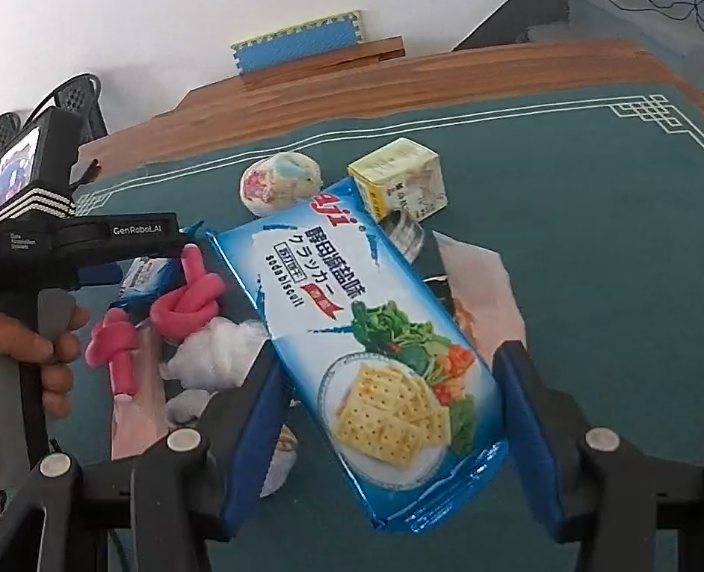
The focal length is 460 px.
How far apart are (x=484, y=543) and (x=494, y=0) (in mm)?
1997

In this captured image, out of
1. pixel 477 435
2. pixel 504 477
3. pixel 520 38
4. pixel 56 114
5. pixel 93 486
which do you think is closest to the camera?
pixel 93 486

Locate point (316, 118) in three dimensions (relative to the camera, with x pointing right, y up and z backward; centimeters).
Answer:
(-4.3, 19.2, -50.7)

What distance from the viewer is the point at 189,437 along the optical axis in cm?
7.9

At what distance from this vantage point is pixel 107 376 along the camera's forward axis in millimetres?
293

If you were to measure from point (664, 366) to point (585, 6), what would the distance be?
70.40 inches

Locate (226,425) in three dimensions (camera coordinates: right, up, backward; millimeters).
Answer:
(-24, -27, -84)

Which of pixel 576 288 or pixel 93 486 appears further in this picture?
pixel 576 288

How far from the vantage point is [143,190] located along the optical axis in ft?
1.607

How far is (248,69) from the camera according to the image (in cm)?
181.2

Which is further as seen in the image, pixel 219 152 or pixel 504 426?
pixel 219 152

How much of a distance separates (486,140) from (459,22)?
1.657 metres

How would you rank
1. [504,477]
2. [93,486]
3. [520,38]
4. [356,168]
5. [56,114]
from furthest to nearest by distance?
[520,38] > [356,168] > [56,114] > [504,477] > [93,486]

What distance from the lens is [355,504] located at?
0.196 m

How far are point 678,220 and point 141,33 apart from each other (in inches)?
85.67

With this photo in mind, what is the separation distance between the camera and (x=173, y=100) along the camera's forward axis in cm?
195.6

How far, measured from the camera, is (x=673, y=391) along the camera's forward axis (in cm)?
18.5

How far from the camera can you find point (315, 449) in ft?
0.727

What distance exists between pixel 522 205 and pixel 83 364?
1.150 ft

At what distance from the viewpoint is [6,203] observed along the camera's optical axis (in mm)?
211

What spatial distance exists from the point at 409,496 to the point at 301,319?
0.161ft

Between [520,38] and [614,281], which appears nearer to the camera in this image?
[614,281]

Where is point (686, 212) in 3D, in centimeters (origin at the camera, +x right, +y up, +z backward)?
(23.7, 4.6, -26.0)
